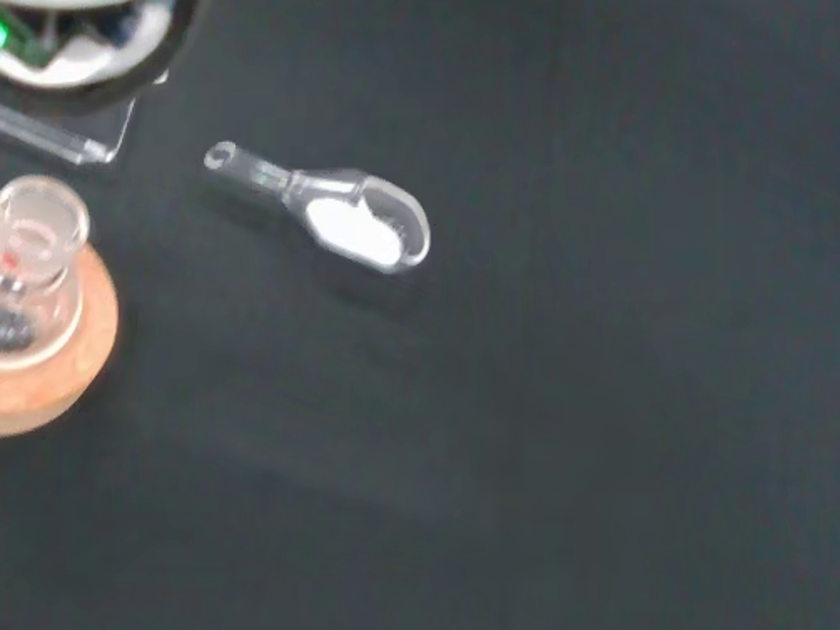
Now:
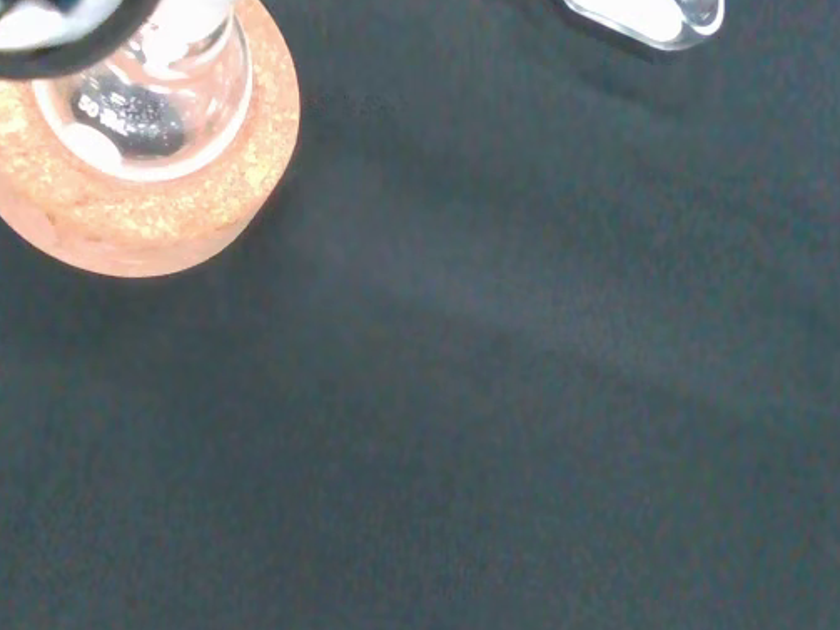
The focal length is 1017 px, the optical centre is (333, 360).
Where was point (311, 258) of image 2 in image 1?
[127, 420]
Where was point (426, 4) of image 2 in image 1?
[215, 240]
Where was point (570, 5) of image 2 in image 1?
[319, 243]
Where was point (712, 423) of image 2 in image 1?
[425, 537]
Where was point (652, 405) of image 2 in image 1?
[381, 524]
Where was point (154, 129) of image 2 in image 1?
[11, 334]
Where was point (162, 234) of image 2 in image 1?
[15, 406]
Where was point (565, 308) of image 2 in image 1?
[316, 454]
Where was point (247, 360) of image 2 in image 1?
[77, 495]
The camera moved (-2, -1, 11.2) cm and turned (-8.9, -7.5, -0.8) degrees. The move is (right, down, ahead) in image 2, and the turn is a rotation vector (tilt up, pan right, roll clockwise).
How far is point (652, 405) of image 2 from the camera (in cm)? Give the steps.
In image 1: (381, 524)
Lens distortion: small
Corrected for the turn = (381, 524) rotated by (8.9, 7.5, 0.8) degrees = (514, 367)
Parallax in x = 514 - 652 = -138 px
Pixels from centre = 514 - 333 = 181 px
Depth = (focal length · move right - pixels from centre · move ahead) / parallax = (1017 · (-2) - 181 · 11.2) / (-138) = (-2034 - 2027.2) / (-138) = -4061.2 / (-138) = 29.4 cm
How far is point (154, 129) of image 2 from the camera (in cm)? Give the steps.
In image 1: (11, 334)
Lens distortion: small
Corrected for the turn = (11, 334) rotated by (8.9, 7.5, 0.8) degrees = (150, 174)
Parallax in y = 174 - 129 = 45 px
Pixels from centre = 174 - 360 = -186 px
Depth = (focal length · move down - pixels from centre · move ahead) / parallax = (1017 · (-1) - (-186) · 11.2) / 45 = (-1017 - (-2083.2)) / 45 = 1066.2 / 45 = 23.7 cm
